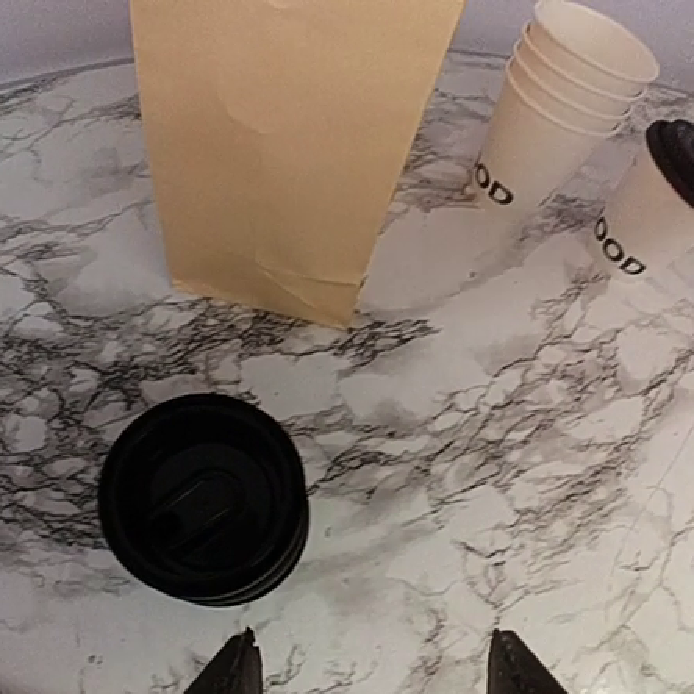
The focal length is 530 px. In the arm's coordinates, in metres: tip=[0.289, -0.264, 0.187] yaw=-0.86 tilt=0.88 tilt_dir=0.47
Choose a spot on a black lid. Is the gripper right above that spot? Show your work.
Black lid: at (200, 483)
Where the gripper would land: (283, 625)
Error right in the image ≈ -0.043 m
Error up in the image ≈ 0.063 m
Image right, in the arm's axes = (cos(yaw), sin(yaw)) = (cos(-0.86), sin(-0.86)) = (0.652, -0.758)
Image up, in the arm's axes = (-sin(yaw), cos(yaw)) = (0.758, 0.652)
Move = error right * image right + error up * image up = -0.043 * (0.652, -0.758) + 0.063 * (0.758, 0.652) = (0.020, 0.074) m
Goal = tip + move = (0.289, -0.264) + (0.020, 0.074) = (0.309, -0.190) m
Length of the move = sqrt(0.020^2 + 0.074^2) = 0.077 m
Lined up (within 0.02 m)? 0.077 >= 0.02, so no
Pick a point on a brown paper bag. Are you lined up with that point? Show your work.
Brown paper bag: at (282, 105)
Where the gripper would land: (283, 625)
Error right in the image ≈ -0.027 m
Error up in the image ≈ 0.172 m
Image right, in the arm's axes = (cos(yaw), sin(yaw)) = (cos(-0.86), sin(-0.86)) = (0.652, -0.758)
Image up, in the arm's axes = (-sin(yaw), cos(yaw)) = (0.758, 0.652)
Move = error right * image right + error up * image up = -0.027 * (0.652, -0.758) + 0.172 * (0.758, 0.652) = (0.113, 0.133) m
Goal = tip + move = (0.289, -0.264) + (0.113, 0.133) = (0.402, -0.131) m
Length of the move = sqrt(0.113^2 + 0.133^2) = 0.175 m
Lined up (within 0.02 m)? 0.175 >= 0.02, so no
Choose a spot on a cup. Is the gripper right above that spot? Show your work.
Cup: at (680, 191)
Where the gripper would land: (283, 625)
Error right in the image ≈ 0.224 m
Error up in the image ≈ 0.239 m
Image right, in the arm's axes = (cos(yaw), sin(yaw)) = (cos(-0.86), sin(-0.86)) = (0.652, -0.758)
Image up, in the arm's axes = (-sin(yaw), cos(yaw)) = (0.758, 0.652)
Move = error right * image right + error up * image up = 0.224 * (0.652, -0.758) + 0.239 * (0.758, 0.652) = (0.327, -0.014) m
Goal = tip + move = (0.289, -0.264) + (0.327, -0.014) = (0.616, -0.278) m
Length of the move = sqrt(0.327^2 + (-0.014)^2) = 0.327 m
Lined up (within 0.02 m)? 0.327 >= 0.02, so no
